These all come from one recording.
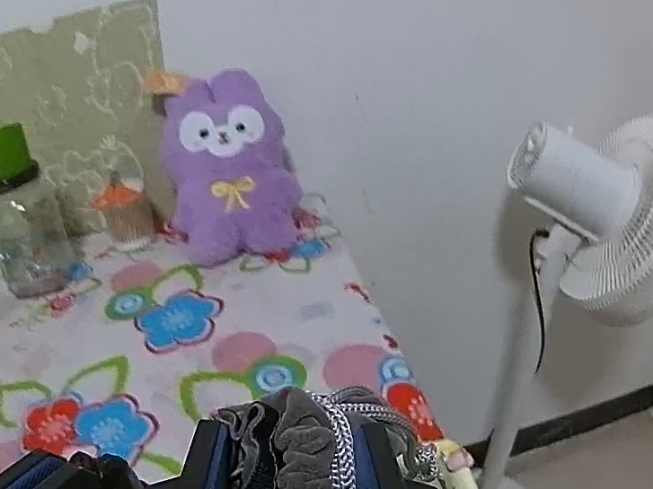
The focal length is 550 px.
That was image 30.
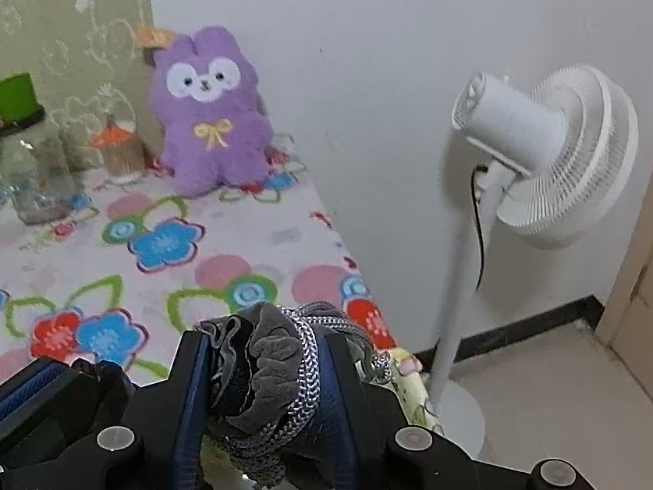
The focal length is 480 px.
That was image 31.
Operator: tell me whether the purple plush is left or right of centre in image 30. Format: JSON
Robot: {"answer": "left"}
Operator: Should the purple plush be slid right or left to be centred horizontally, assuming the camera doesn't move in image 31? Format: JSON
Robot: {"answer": "right"}
